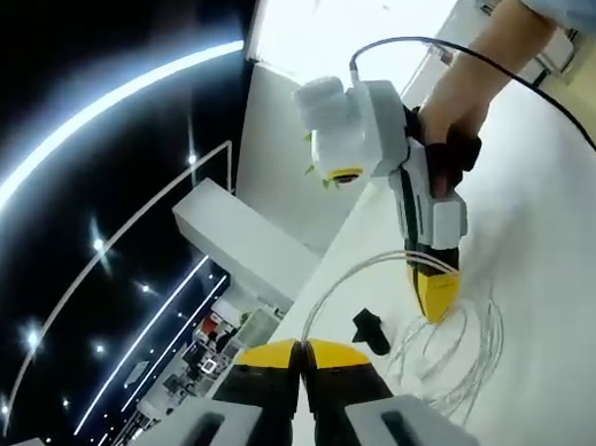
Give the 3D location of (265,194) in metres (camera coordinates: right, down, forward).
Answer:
(-0.456, -0.407, 3.407)

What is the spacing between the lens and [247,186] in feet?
11.468

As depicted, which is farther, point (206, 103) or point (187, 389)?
point (187, 389)

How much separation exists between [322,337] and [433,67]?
1.947 m

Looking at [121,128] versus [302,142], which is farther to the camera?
[302,142]

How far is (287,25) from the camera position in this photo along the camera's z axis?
1.674 metres

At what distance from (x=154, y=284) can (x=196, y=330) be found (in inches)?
54.58

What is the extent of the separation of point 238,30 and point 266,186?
6.781 feet

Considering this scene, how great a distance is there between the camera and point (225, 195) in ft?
9.121

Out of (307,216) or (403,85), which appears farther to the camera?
(307,216)

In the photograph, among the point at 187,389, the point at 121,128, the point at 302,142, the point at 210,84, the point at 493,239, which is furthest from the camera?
the point at 187,389

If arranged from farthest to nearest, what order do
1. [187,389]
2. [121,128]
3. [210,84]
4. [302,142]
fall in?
[187,389] > [302,142] > [210,84] > [121,128]

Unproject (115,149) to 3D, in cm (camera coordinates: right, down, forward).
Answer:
(-158.6, -65.0, 159.5)

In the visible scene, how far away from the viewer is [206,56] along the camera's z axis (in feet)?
4.986

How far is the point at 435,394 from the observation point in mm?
104

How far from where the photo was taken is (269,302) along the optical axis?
108.89 inches

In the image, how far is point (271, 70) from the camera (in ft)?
6.811

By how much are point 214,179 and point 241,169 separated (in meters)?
0.432

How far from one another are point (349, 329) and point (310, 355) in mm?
243

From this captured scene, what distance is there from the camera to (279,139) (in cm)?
263.7

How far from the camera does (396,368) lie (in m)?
0.160

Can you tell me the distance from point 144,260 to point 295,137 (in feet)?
8.223

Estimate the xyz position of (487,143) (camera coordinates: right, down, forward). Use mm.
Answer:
(242, -103, 227)
